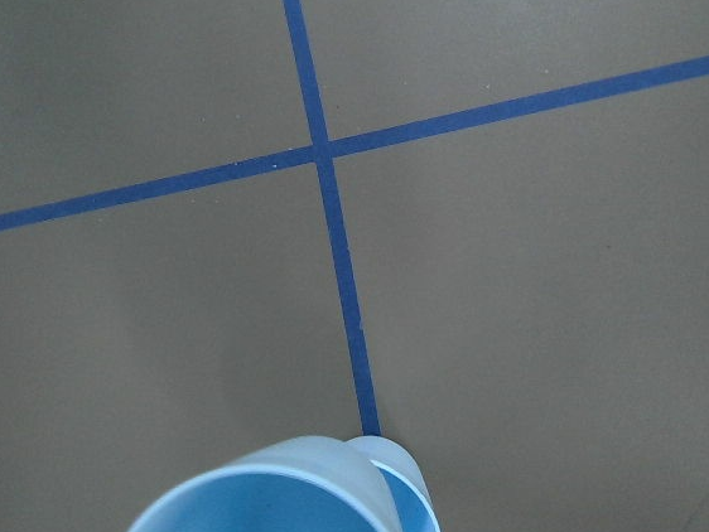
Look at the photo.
(1) the depth at the spot at (271,72), in inches?
Solution: 13.6 inches.
(2) How far from the camera would you say the spot at (483,23) is, in inches?
Solution: 13.0 inches.
(3) the depth at the spot at (318,308), in inches?
Solution: 13.1 inches.
(4) Tell me the distance from the viewpoint to the spot at (385,406). [inches]
Solution: 12.8 inches.
(5) If I'm looking through this camera, how far away is the spot at (536,404), in inches?
Solution: 12.4 inches.
(6) What is the true 3D distance from the spot at (318,308) to the spot at (271,72), in inches?
Solution: 5.6 inches.
